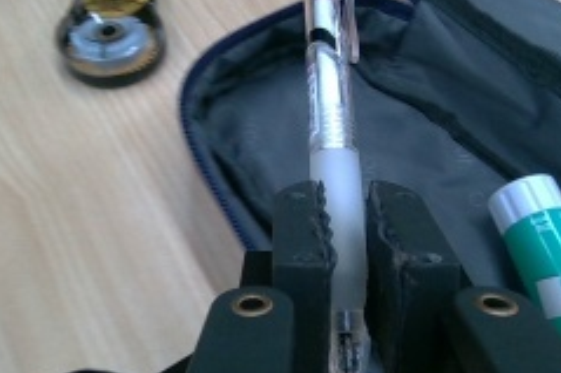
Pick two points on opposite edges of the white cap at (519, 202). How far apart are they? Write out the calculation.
Physical size ≈ 2.3 cm
Endpoints: (491, 214), (556, 187)
Size in pixels = sqrt((556 - 491)^2 + (214 - 187)^2) = 70 px
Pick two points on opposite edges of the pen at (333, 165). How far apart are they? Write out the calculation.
Physical size ≈ 1.0 cm
Endpoints: (310, 167), (357, 165)
Size in pixels = sqrt((357 - 310)^2 + (167 - 165)^2) = 47 px
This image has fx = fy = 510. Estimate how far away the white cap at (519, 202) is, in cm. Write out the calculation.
Depth = focal length * physical size / size in pixels = 510 * 2.3 / 70 = 16.8 cm
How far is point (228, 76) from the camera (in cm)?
20.4
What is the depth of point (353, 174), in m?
0.11
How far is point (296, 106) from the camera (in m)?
0.21
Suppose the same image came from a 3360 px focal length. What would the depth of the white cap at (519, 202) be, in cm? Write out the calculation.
Depth = focal length * physical size / size in pixels = 3360 * 2.3 / 70 = 110.4 cm
